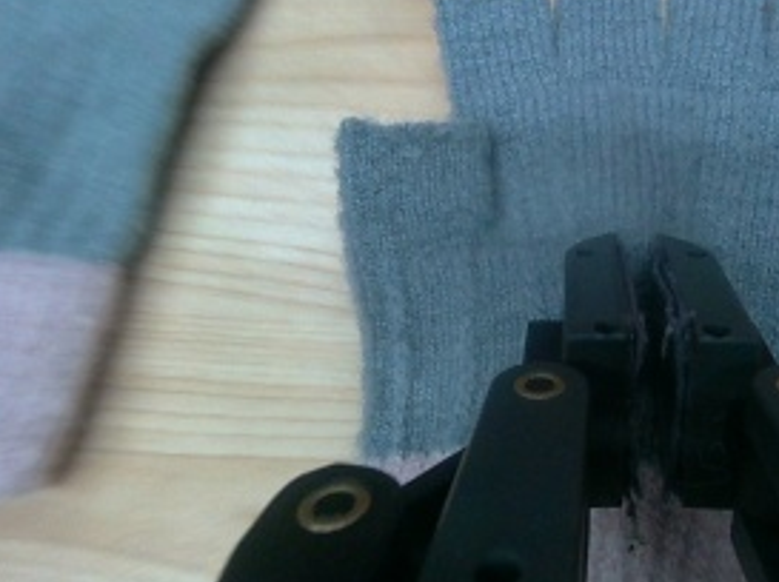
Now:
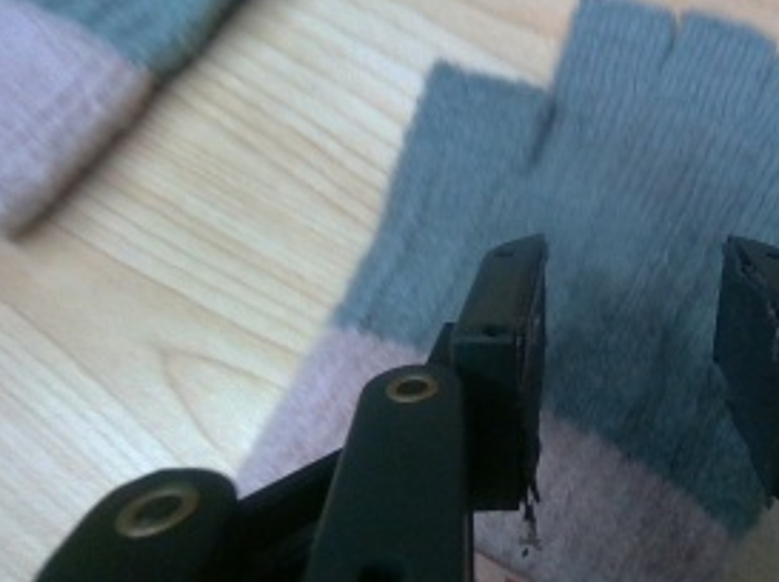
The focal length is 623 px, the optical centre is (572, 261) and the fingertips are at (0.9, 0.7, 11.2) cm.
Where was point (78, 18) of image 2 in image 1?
[25, 245]
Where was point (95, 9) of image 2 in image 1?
[36, 230]
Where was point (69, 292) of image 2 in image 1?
[132, 505]
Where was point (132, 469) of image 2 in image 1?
out of view
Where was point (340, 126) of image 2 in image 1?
[320, 239]
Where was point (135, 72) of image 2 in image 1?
[106, 272]
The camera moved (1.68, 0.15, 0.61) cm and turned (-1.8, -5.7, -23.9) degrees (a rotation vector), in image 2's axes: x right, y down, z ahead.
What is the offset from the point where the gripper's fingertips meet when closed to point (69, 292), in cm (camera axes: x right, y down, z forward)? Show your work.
Match in image 1: (132, 505)
Lens distortion: small
Without the rotation = (132, 505) rotated by (1.8, 5.7, 23.9) degrees = (169, 296)
Parallax in x = 169 - 69 = 100 px
Pixels from centre = 169 - 572 = -403 px
Depth = (focal length × move right - pixels from centre × move ahead) / parallax = (623 × 1.68 - (-403) × 0.61) / 100 = (1046.64 - (-245.83)) / 100 = 1292.47 / 100 = 12.9 cm
Right of the camera = (x - centre x) × depth / focal length = (69 - 572) × 12.9 / 623 = -10.4 cm
Down from the camera = (y - centre y) × depth / focal length = (292 - 261) × 12.9 / 623 = 0.6 cm
From the fingertips = (right, down, depth) - fingertips = (-10.4, 0.6, 12.9) - (0.9, 0.7, 11.2) = (-11.3, -0.1, 1.7) cm
Is that point where the fingertips would close? no
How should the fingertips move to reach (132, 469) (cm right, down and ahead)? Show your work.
Match in image 1: out of view, so can't triangulate
Estimated depth ≈ 12.4 cm
Right of the camera ≈ -8.9 cm
Down from the camera ≈ 4.2 cm
From the fingertips = (right, down, depth) - fingertips = (-8.9, 4.2, 12.4) - (0.9, 0.7, 11.2) = (-9.8, 3.5, 1.2) cm
Is that point where the fingertips would close? no
